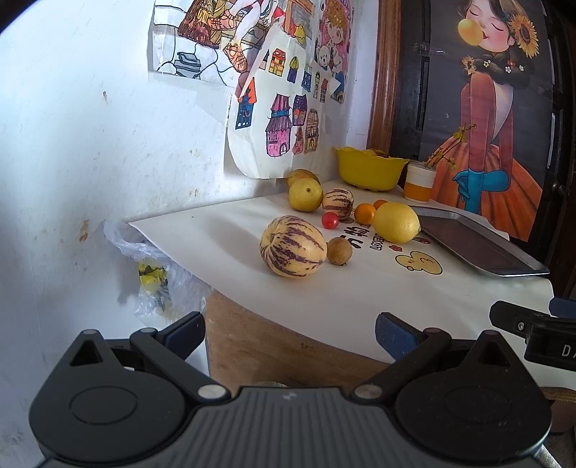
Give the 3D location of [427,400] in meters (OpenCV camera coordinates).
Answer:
(0.033, 0.036, 0.051)

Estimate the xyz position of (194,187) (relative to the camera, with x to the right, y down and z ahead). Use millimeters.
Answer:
(-110, -72, 287)

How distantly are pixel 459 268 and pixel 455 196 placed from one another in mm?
749

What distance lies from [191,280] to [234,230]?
0.265 feet

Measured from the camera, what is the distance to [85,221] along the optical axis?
175 millimetres

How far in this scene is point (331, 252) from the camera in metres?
0.240

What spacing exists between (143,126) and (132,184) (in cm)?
5.6

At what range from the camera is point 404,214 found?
0.300 metres

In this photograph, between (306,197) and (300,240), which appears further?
(306,197)

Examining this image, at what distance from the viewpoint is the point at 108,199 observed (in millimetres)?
192

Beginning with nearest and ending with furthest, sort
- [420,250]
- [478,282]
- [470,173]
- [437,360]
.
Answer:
[437,360]
[478,282]
[420,250]
[470,173]

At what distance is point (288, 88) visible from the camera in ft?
1.257

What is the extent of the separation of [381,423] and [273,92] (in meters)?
0.414

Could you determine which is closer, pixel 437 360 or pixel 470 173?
pixel 437 360

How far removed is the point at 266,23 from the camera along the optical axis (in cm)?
28.2

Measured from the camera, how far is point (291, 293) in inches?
7.51

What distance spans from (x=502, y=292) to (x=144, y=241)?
355 millimetres

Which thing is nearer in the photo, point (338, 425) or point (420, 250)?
point (338, 425)

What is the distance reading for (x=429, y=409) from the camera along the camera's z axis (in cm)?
4.8

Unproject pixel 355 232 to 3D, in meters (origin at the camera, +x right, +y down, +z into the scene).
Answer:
(0.085, -0.023, 0.339)

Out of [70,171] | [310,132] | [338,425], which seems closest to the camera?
[338,425]

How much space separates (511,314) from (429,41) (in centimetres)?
105.4

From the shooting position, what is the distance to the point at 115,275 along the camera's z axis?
0.713ft
